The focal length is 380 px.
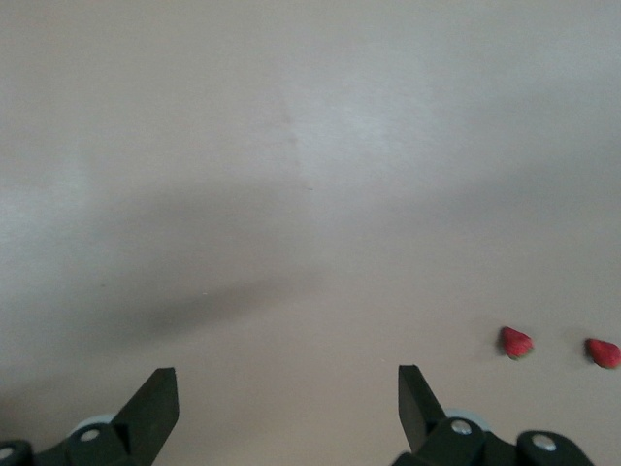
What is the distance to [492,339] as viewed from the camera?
1.476 ft

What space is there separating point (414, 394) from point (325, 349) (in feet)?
1.022

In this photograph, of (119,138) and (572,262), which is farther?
(572,262)

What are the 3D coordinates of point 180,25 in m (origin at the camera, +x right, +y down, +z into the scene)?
(-0.123, -0.195, 0.347)

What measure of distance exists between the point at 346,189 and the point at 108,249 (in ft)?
0.820

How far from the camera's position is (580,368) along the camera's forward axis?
473 mm

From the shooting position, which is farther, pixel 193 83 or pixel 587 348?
pixel 587 348

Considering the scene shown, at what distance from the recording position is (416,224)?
16.20 inches

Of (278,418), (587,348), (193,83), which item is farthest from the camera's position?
(587,348)

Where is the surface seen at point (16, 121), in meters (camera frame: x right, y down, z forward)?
(-0.275, -0.104, 0.344)

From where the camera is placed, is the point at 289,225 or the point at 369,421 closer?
the point at 289,225

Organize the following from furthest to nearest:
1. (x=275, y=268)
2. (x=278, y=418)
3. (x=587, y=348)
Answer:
1. (x=587, y=348)
2. (x=278, y=418)
3. (x=275, y=268)

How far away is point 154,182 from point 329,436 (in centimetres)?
34.9

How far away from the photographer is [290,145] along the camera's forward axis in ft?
1.245

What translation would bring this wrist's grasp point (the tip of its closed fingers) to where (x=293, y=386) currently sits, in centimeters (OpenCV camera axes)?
(-1.1, 11.4, 26.4)

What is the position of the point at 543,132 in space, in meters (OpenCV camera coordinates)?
(0.255, -0.113, 0.411)

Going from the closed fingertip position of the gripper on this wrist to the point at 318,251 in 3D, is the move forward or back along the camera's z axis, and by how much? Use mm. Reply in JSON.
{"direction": "forward", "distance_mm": 239}

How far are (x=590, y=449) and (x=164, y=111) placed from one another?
666mm

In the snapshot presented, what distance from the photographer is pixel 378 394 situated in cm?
44.3

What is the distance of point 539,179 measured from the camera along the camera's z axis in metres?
0.420

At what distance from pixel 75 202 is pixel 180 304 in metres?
0.144

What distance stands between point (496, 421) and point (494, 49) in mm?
440

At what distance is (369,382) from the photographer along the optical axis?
43.9cm

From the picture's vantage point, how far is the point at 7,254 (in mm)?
364

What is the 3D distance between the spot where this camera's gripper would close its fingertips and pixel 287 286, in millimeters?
242

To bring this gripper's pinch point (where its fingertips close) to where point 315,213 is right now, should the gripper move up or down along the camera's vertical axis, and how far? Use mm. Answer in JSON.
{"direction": "up", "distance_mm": 82}

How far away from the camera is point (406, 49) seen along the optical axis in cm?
37.7
